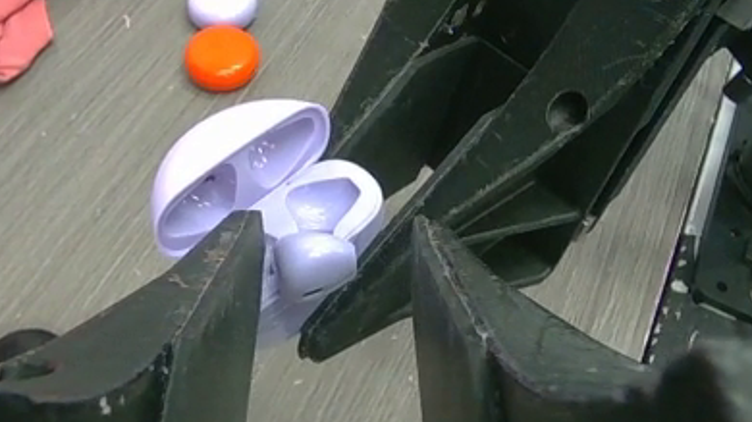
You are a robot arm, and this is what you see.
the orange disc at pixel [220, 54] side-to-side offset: 7.9 centimeters left
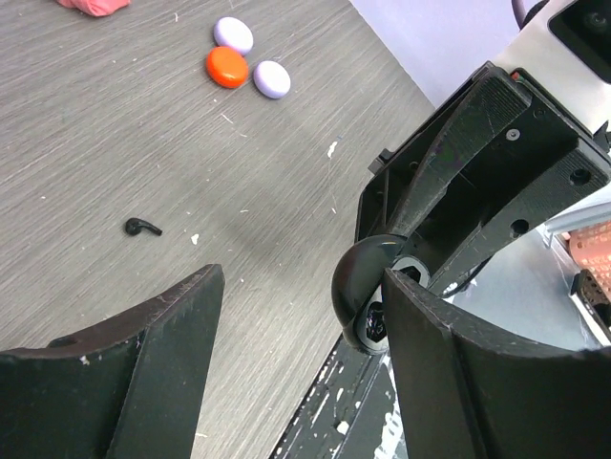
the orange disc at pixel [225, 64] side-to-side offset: 9.1 centimeters left
